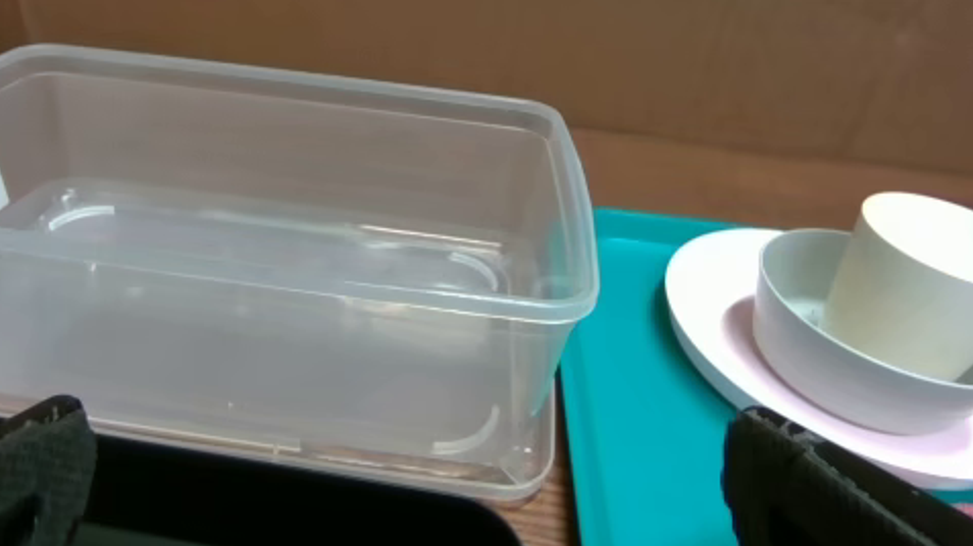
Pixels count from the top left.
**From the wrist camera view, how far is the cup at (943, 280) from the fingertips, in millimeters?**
My estimate: 289 mm.

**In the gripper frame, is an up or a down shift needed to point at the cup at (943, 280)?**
For pointing at the cup at (943, 280), the required vertical shift in gripper coordinates is down.

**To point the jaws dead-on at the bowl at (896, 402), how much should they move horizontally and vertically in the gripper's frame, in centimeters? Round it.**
The gripper should go 22 cm right and 14 cm down.

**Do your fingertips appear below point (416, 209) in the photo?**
Yes.

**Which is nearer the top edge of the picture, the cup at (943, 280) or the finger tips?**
The cup at (943, 280) is nearer the top of the picture than the finger tips.

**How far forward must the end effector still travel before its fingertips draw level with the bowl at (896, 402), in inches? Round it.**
6 in or so.

